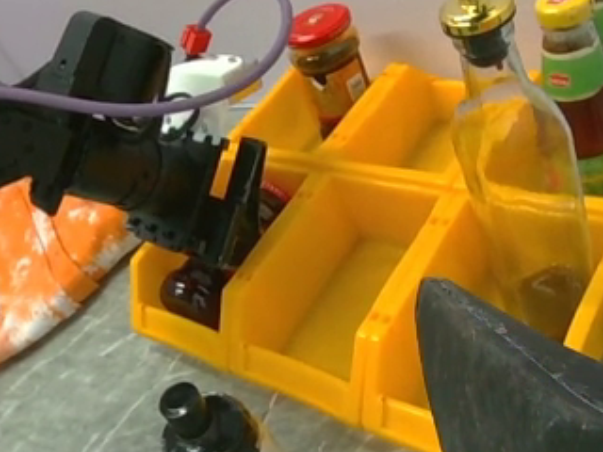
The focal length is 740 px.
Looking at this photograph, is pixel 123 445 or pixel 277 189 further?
pixel 277 189

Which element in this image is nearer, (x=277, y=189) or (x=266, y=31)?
(x=277, y=189)

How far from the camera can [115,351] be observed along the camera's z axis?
67.5 cm

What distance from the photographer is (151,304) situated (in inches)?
25.21

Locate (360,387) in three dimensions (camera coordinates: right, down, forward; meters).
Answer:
(0.038, 0.105, 0.495)

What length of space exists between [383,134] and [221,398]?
1.011ft

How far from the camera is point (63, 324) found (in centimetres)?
72.6

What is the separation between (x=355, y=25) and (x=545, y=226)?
37.2cm

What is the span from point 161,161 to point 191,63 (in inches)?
3.68

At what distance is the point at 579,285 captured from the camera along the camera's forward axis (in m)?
0.473

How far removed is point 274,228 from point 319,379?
130 mm

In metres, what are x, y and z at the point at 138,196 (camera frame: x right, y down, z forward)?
(-0.113, -0.020, 0.504)

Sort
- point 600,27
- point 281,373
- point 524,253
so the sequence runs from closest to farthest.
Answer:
point 524,253, point 600,27, point 281,373

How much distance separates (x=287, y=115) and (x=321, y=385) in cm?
31.2

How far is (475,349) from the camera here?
0.118 m

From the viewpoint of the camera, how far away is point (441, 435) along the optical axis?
137mm

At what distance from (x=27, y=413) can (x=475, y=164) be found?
0.468 m

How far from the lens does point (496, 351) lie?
10.9 cm

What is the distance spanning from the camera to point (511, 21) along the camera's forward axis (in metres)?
0.363

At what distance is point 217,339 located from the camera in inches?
22.87

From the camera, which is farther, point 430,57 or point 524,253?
point 430,57

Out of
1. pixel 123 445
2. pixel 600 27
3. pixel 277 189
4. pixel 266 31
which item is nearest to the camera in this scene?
pixel 600 27

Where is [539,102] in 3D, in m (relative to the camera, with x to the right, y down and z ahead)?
(0.123, -0.065, 0.397)
